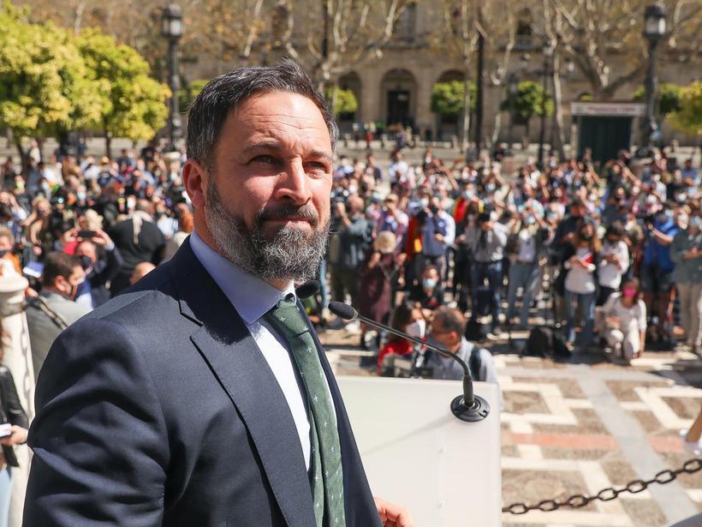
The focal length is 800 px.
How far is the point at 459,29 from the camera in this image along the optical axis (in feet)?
130

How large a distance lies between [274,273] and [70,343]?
379 mm

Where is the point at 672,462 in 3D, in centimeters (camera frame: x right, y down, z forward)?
(254, 157, 623)

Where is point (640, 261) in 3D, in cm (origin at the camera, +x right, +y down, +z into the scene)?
(339, -2, 925)

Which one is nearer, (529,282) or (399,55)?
(529,282)

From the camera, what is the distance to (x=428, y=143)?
4388cm

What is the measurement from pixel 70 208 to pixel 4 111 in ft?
31.6

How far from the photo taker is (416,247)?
31.7 ft

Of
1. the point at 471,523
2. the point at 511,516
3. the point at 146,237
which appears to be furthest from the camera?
the point at 146,237

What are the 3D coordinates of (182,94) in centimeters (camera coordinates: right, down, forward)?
(-819, -822, 3923)

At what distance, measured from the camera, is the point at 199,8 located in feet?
121

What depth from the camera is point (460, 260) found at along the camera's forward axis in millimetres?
9985

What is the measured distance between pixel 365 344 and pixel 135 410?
8.05 meters

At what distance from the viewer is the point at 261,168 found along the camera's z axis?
1.45 meters

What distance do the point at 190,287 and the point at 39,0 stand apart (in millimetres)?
36268

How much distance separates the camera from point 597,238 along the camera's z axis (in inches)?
355

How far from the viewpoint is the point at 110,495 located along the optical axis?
1.19m

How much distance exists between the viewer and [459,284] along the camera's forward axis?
10334 millimetres

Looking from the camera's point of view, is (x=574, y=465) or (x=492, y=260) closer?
(x=574, y=465)

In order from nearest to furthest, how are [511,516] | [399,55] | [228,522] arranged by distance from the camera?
[228,522] → [511,516] → [399,55]

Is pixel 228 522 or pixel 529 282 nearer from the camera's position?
pixel 228 522

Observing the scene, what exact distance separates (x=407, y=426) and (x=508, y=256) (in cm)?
789

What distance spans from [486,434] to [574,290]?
23.6 feet
